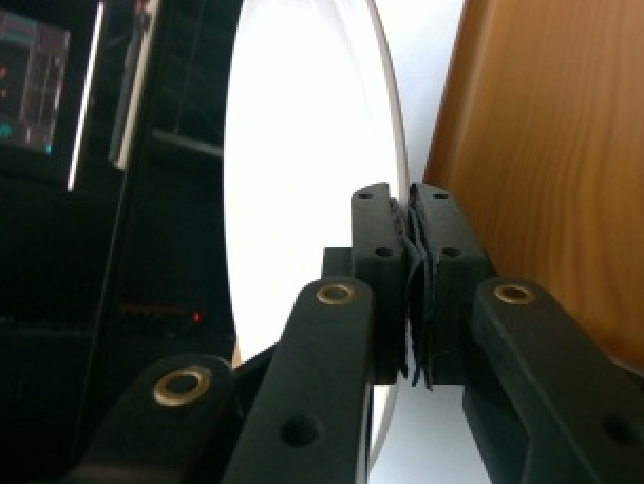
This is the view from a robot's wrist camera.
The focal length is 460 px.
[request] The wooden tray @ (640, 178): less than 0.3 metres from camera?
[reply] Yes
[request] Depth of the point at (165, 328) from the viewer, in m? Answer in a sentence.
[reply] Looking through the camera, the point at (165, 328) is about 1.966 metres away.
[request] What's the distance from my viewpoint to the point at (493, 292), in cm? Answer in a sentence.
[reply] The camera is separated from the point at (493, 292) by 7.5 centimetres.
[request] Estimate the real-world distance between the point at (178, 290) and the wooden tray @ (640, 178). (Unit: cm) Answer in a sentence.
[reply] A straight line from the point at (178, 290) to the wooden tray @ (640, 178) would be 193.2 centimetres long.
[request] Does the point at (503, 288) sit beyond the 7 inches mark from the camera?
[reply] No
